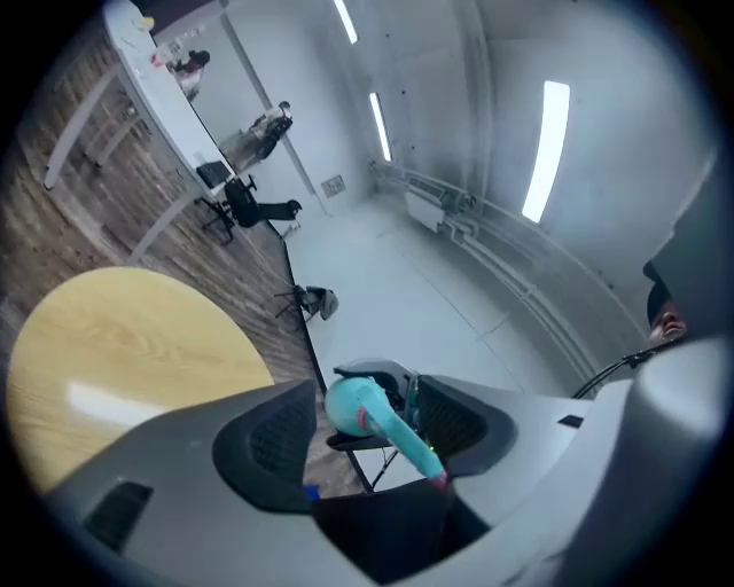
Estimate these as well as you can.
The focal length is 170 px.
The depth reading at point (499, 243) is 257 cm.
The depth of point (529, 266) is 221 cm.
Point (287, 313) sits 278 cm from the camera.
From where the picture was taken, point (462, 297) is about 255 cm away.
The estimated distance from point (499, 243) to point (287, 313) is 389 cm.
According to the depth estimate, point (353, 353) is 256 cm from the camera.
